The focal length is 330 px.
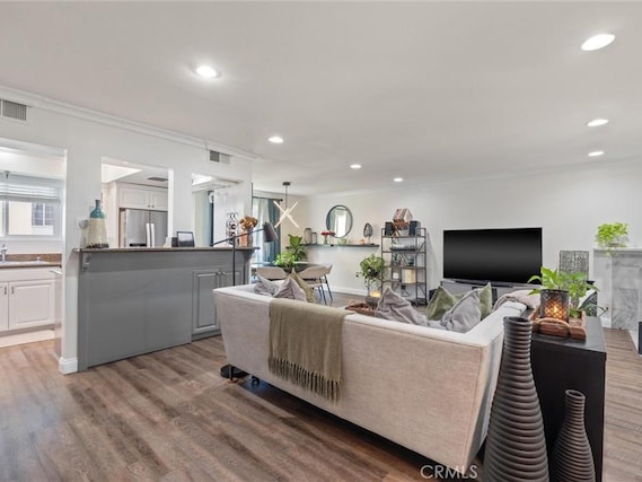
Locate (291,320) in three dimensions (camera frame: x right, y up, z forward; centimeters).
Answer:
(-19, -53, 220)

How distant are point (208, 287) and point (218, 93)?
2.34 meters

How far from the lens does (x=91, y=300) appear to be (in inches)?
127

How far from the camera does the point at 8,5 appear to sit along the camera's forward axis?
176 cm

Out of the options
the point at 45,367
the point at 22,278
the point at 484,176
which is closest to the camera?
the point at 45,367

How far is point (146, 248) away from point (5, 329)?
2140mm

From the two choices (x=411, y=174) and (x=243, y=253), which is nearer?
(x=243, y=253)

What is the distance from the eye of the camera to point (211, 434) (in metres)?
2.13

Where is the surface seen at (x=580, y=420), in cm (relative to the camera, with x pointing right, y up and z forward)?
(119, -82, 144)

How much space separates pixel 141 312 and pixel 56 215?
276 cm

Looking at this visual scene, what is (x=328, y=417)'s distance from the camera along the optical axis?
7.58 feet

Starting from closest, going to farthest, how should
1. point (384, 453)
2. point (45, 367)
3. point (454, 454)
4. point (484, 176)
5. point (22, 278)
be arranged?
point (454, 454)
point (384, 453)
point (45, 367)
point (22, 278)
point (484, 176)

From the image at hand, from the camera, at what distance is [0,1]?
5.70 feet

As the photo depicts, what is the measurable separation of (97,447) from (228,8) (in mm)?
2584

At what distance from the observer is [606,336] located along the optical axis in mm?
4033

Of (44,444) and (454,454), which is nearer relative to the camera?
(454,454)

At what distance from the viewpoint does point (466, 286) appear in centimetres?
569

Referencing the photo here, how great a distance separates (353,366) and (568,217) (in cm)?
489

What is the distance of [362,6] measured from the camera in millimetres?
1629

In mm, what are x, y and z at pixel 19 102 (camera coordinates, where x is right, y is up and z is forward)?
(-2487, 1151, 2829)

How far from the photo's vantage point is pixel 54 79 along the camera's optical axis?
2.56 metres

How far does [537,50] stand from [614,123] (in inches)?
77.2

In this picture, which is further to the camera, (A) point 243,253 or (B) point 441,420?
(A) point 243,253
